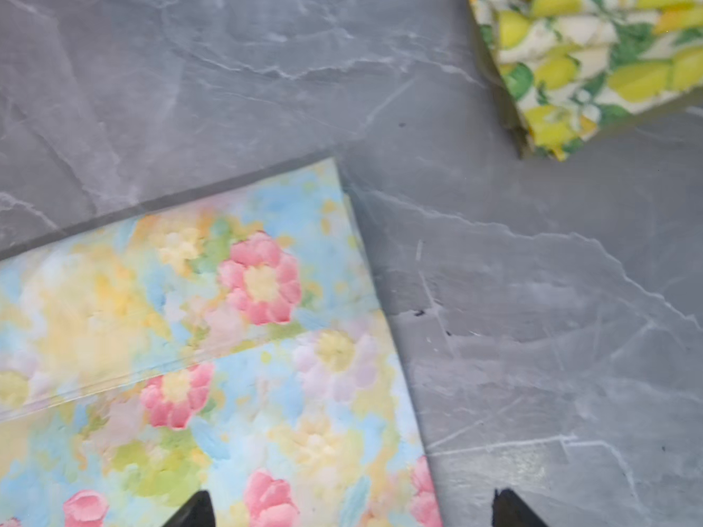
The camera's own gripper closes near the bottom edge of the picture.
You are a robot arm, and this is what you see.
Operator: I'd like the distance from the camera to the floral cloth at 165,356.
Robot: 8.4 inches
Operator: Right or left: which way to slide the gripper toward the floral cloth at 165,356?
Robot: Left
